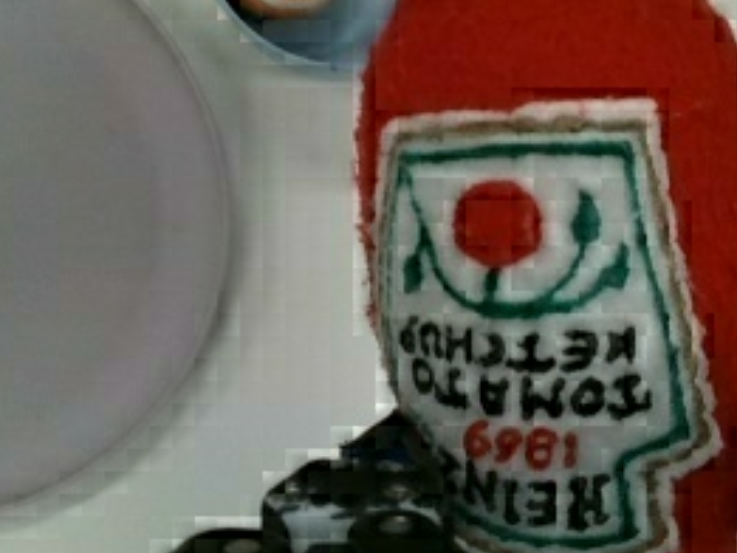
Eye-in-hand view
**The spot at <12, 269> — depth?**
Roughly 33.9 centimetres.

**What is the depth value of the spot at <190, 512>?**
Roughly 35.0 centimetres.

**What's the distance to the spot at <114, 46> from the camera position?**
Roughly 34.0 centimetres.

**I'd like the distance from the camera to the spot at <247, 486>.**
Roughly 34.8 centimetres.

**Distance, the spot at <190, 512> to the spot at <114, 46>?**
Roughly 18.5 centimetres.

